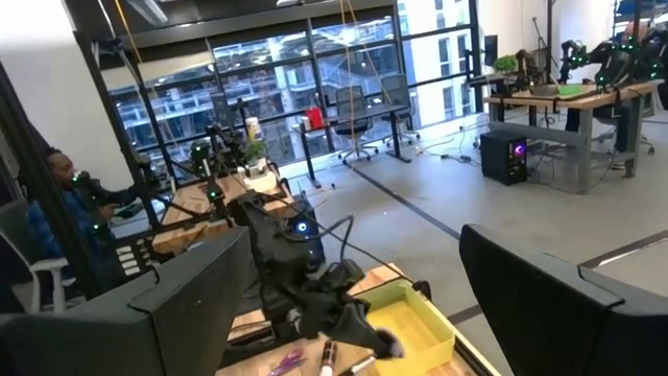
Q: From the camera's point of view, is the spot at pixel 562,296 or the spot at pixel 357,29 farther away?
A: the spot at pixel 357,29
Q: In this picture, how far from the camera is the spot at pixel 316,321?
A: around 0.48 m
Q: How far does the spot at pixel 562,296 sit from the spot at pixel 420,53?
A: around 5.52 m
